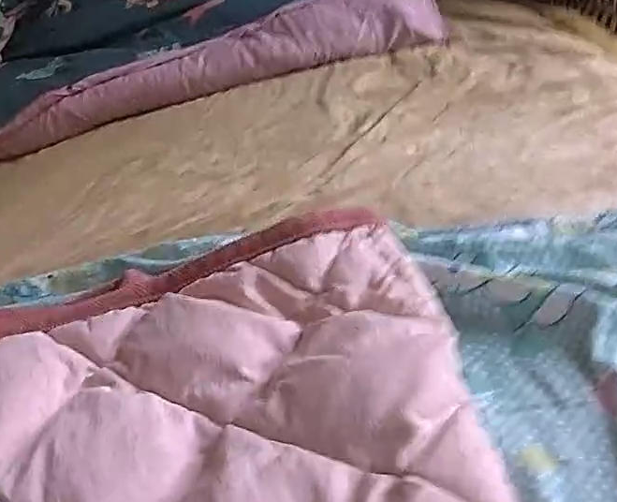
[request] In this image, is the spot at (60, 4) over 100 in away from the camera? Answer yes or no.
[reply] No.
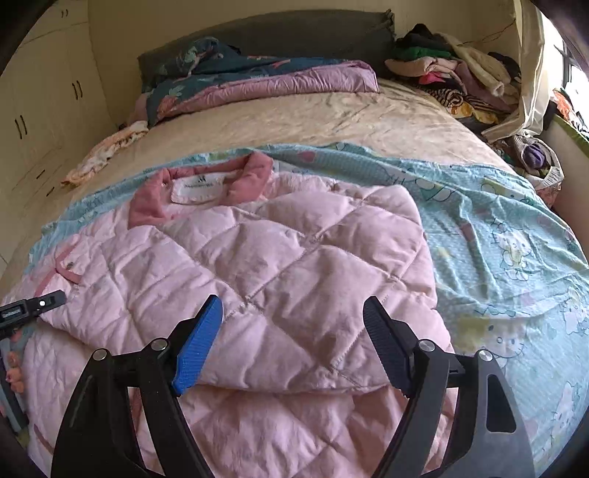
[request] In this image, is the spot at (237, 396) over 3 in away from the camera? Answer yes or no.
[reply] Yes.
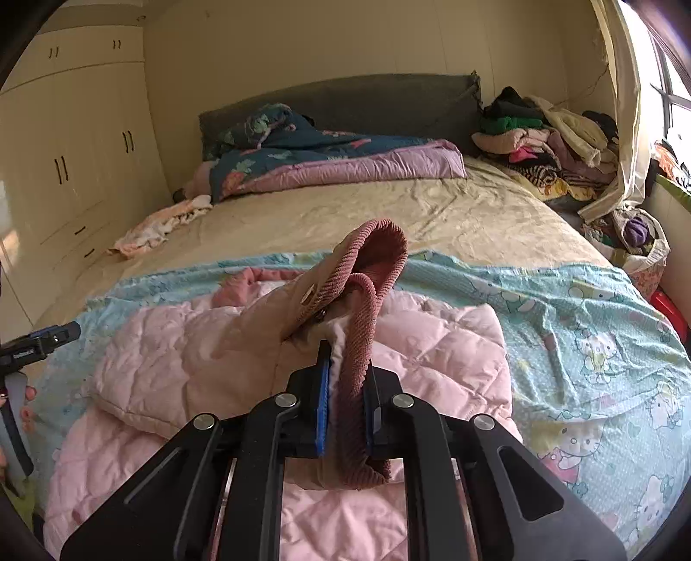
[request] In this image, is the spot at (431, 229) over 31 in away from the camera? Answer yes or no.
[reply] No.
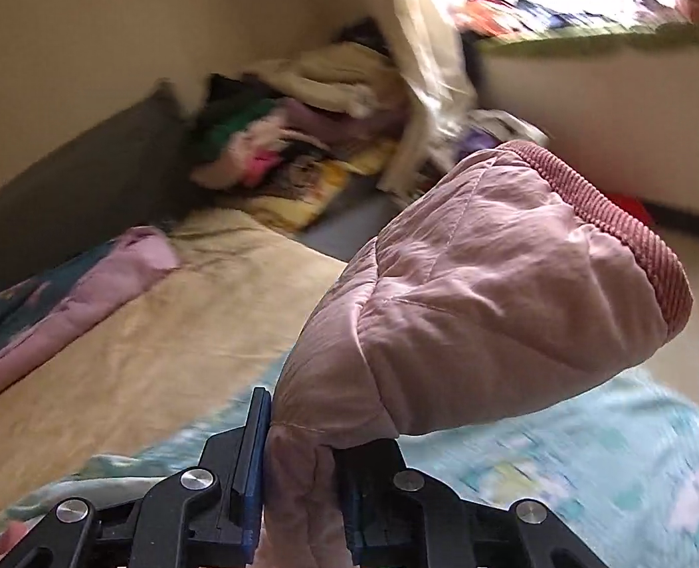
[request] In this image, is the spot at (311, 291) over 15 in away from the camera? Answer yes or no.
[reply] Yes.
